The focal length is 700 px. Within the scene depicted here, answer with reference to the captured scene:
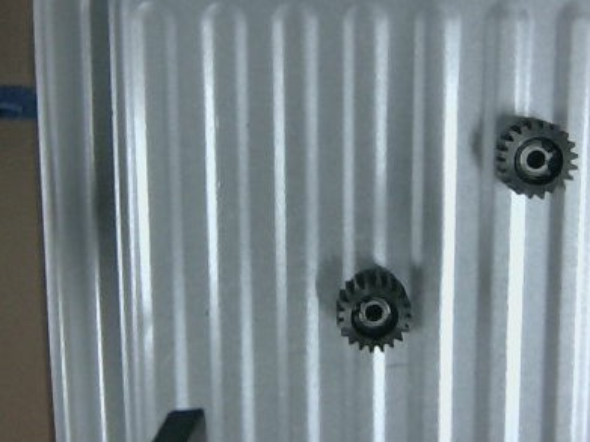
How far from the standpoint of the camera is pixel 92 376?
0.227 metres

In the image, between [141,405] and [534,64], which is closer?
[534,64]

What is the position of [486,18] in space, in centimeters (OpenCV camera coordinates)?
(5.4, -5.7, 19.0)

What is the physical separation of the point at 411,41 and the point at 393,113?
0.021 metres

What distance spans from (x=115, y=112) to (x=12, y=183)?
0.039 meters

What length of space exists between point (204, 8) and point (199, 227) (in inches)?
2.53

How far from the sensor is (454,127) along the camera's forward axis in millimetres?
197

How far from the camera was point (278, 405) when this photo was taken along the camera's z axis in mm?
222

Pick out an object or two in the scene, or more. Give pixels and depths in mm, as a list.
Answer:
- ribbed metal tray [89, 184]: 216 mm

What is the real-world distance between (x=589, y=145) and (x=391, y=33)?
6.5 centimetres

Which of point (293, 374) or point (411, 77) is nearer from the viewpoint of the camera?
point (411, 77)

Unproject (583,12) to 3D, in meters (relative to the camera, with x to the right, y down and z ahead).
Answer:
(0.080, -0.058, 0.185)

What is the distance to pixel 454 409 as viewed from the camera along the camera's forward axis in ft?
0.700

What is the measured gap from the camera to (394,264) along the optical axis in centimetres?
20.8

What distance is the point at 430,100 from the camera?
0.197 m

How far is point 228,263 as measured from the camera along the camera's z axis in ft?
0.706

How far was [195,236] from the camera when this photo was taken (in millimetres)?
215
